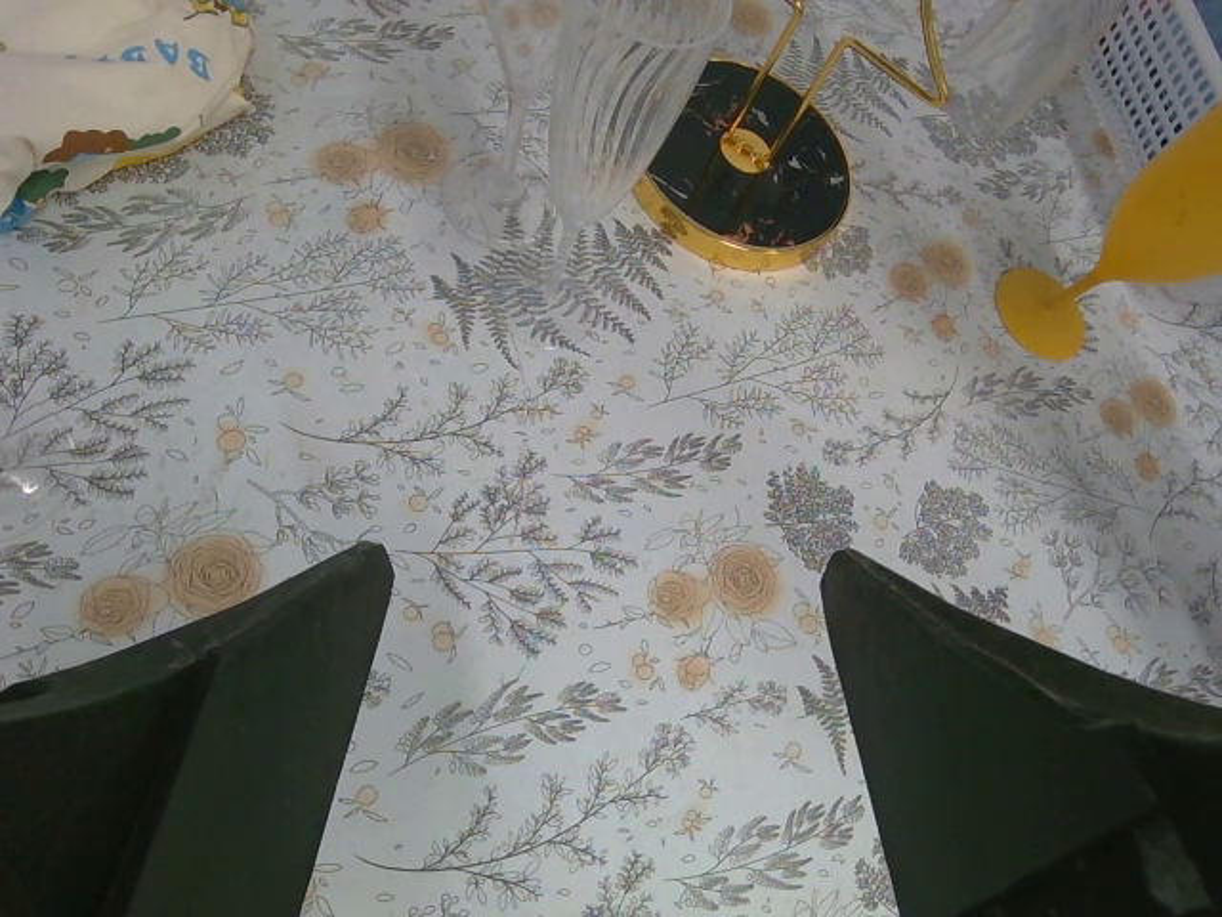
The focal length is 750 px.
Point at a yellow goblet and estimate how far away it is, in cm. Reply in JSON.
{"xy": [1165, 234], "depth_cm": 41.1}
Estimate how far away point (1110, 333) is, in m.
0.54
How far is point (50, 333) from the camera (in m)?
0.35
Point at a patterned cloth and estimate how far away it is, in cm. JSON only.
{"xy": [260, 329], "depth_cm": 37.8}
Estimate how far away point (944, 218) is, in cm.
53.5
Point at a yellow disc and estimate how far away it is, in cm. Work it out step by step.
Position in the image: (1045, 323)
Endpoints: (1008, 271), (1071, 355)
Apparent size = √((1071 − 1008)² + (355 − 271)²) = 105 px
Actual size ≈ 7.4 cm
Distance = focal length × actual size / apparent size = 750 × 7.4 / 105 = 52.9 cm
